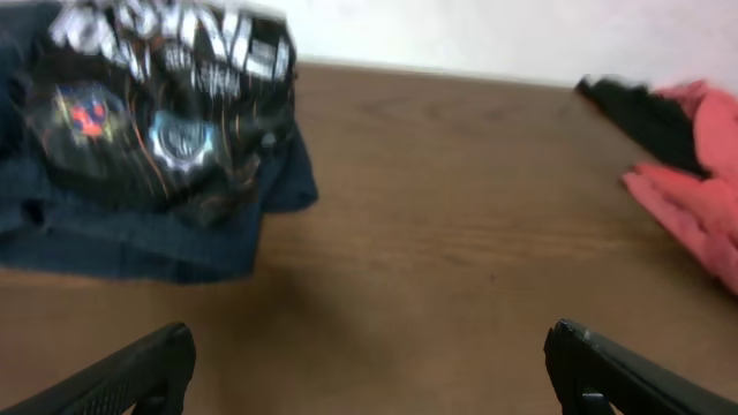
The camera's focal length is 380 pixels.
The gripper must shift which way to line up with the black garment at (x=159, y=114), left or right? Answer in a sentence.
The side of the gripper that the black garment at (x=159, y=114) is on is the left.

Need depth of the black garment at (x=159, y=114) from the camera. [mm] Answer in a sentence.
In this image, the depth of the black garment at (x=159, y=114) is roughly 284mm.

